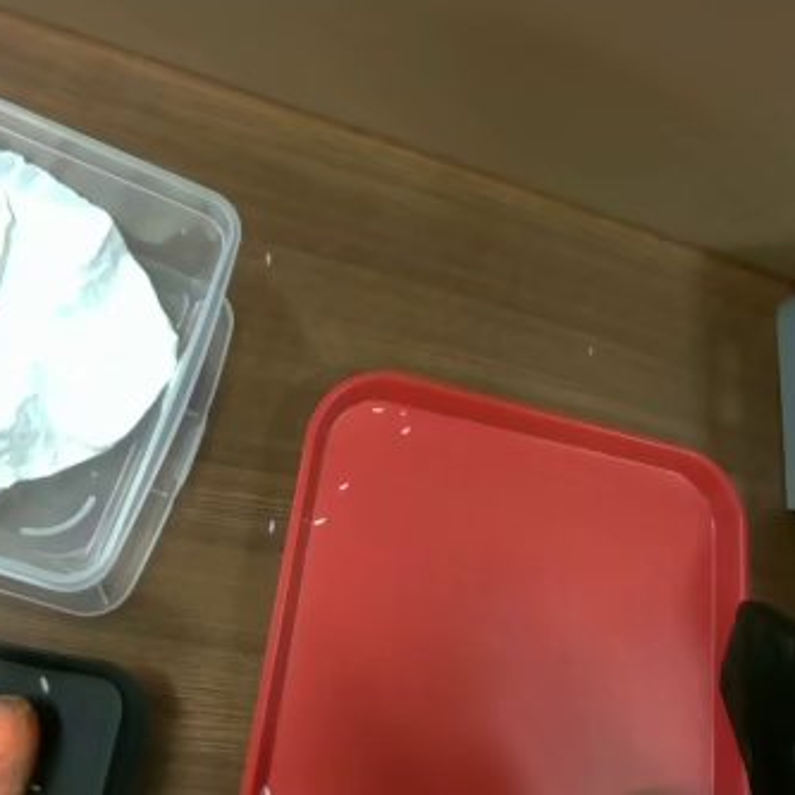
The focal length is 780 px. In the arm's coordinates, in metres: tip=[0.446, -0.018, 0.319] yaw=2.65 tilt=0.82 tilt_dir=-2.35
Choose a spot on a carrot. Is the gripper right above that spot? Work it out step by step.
Carrot: pixel (1, 746)
Going straight down, the gripper lands at: (160, 627)
Offset right in the picture ≈ -0.065 m
Offset up in the picture ≈ -0.048 m
Picture right, in the arm's axes = (cos(yaw), sin(yaw)) = (cos(2.65), sin(2.65)) = (-0.882, 0.472)
Picture up, in the arm's axes = (-sin(yaw), cos(yaw)) = (-0.472, -0.882)
Move = offset right · picture right + offset up · picture up = -0.065 · (-0.882, 0.472) + (-0.048) · (-0.472, -0.882) = (0.080, 0.012) m
Target = tip + move = (0.446, -0.018) + (0.080, 0.012) = (0.526, -0.006) m
Distance to move = √(0.080² + 0.012²) = 0.081 m
Lined up (within 0.02 m)? 0.081 ≥ 0.02, so no
